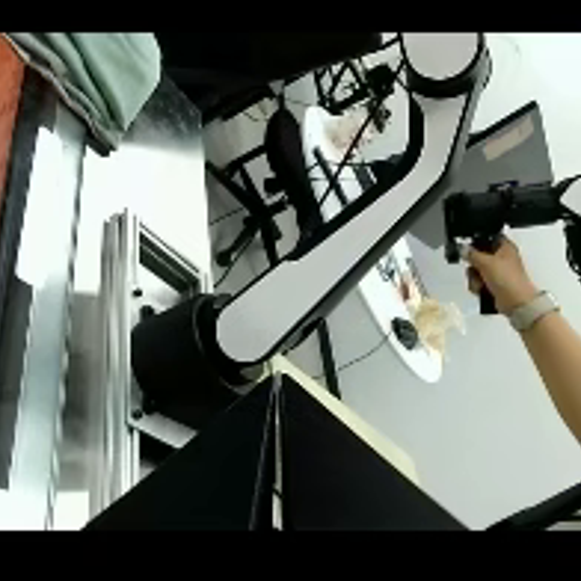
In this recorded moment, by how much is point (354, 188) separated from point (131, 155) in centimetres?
110.4

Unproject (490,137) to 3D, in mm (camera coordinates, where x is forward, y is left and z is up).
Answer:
(1392, -389, 297)

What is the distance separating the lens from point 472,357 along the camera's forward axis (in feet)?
9.688

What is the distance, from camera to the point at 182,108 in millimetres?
1033

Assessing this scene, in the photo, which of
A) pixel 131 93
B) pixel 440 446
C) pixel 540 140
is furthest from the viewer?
pixel 440 446

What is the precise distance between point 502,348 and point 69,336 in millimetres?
2537

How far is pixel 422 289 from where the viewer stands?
2.137 metres

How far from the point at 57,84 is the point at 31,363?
32.2 centimetres

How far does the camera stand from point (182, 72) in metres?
1.555

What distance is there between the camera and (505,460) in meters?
2.745

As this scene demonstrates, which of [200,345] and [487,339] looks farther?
[487,339]

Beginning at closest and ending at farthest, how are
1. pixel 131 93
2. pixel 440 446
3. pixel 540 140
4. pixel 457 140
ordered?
pixel 457 140 → pixel 131 93 → pixel 540 140 → pixel 440 446

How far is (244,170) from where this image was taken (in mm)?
2973

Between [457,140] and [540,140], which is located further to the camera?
[540,140]

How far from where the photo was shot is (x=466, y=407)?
113.87 inches

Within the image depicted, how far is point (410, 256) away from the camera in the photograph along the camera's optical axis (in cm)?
217.1

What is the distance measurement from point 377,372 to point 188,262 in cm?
240.3

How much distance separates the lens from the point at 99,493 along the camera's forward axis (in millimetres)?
561

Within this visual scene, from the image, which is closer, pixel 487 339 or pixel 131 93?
pixel 131 93

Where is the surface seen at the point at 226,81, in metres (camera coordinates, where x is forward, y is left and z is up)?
(1.554, 0.139, 0.458)

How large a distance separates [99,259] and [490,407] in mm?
2420

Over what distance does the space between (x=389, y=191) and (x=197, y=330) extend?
20.2 centimetres

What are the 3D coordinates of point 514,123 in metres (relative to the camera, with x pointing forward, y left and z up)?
(1.379, -0.430, 0.323)
